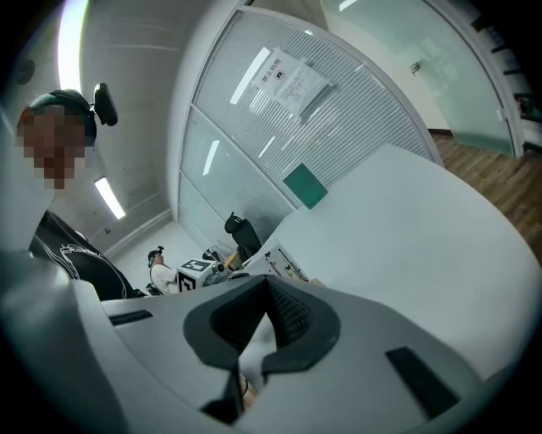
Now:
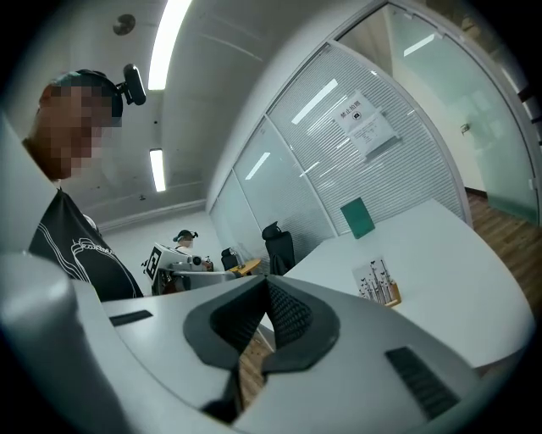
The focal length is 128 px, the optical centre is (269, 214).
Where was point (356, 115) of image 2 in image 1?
[279, 74]
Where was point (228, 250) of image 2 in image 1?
[207, 251]
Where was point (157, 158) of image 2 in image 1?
[105, 187]
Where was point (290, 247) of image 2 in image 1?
[253, 234]
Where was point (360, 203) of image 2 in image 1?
[304, 170]
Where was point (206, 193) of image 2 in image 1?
[168, 202]
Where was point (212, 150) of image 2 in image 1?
[158, 157]
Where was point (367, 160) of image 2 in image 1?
[302, 120]
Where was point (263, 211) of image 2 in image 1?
[223, 204]
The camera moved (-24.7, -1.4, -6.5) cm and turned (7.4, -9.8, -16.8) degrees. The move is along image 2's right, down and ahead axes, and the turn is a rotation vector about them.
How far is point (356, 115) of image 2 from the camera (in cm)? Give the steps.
In image 1: (279, 74)
Lens distortion: too large to triangulate
Depth ≈ 74.3 cm
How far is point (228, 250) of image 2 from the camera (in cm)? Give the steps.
In image 1: (207, 251)
Lens distortion: small
Corrected for the turn = (207, 251) rotated by (-7.4, 9.8, 16.8) degrees = (220, 250)
Disparity in x = 220 − 228 = -8 px, too small to triangulate
Depth ≈ 301.0 cm
